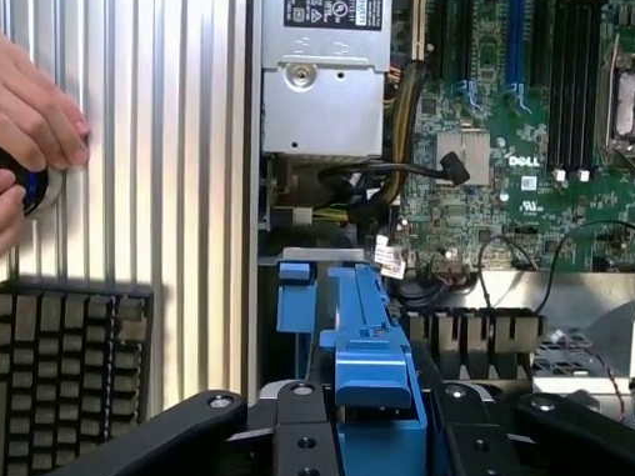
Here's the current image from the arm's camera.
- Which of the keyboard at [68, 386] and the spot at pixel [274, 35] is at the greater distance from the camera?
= keyboard at [68, 386]
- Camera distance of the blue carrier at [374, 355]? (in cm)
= 12.2
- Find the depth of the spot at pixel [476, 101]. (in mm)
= 403
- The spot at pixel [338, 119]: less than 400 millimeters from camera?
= Yes
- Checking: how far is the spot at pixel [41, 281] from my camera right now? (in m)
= 0.429
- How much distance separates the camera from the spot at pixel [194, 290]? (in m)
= 0.435
